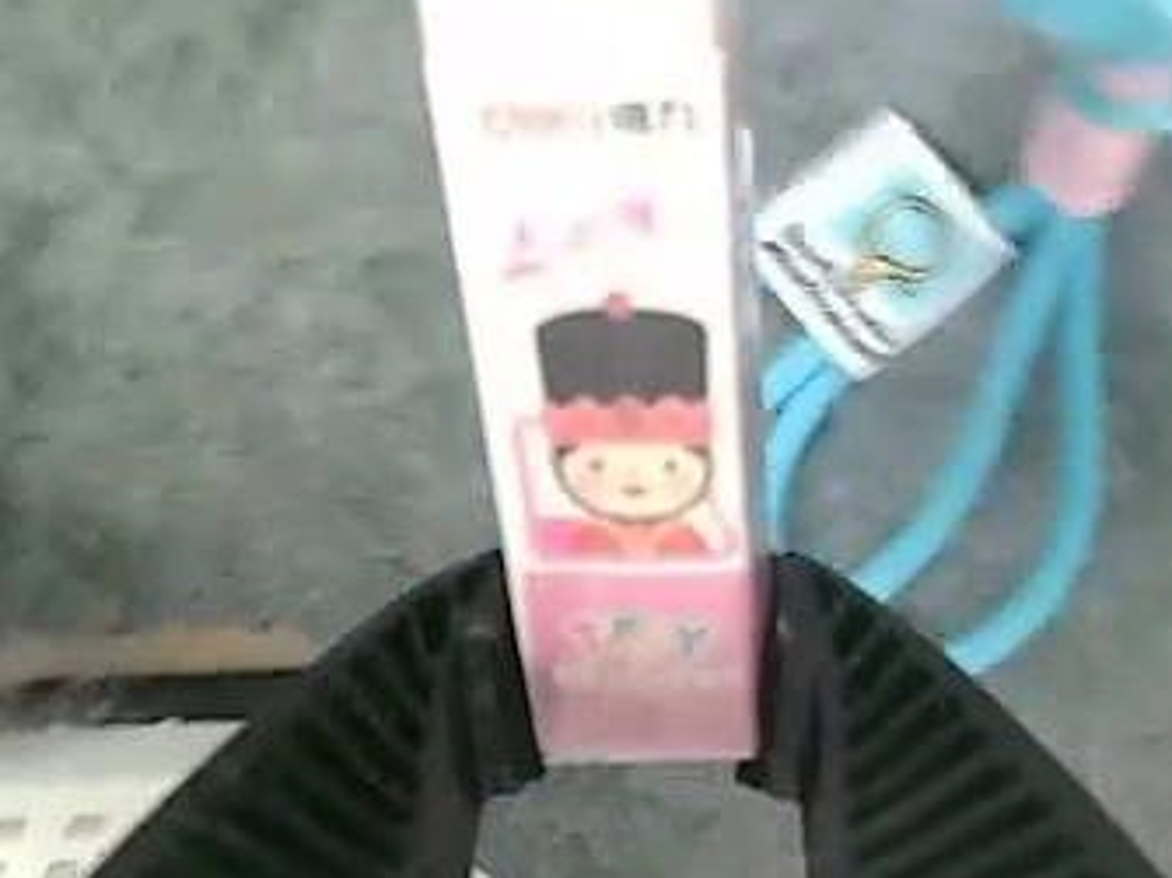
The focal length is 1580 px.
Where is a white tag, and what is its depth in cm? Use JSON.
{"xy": [879, 239], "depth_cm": 22.1}
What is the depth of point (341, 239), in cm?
21.6
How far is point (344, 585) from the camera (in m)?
0.233
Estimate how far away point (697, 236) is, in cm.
9.9
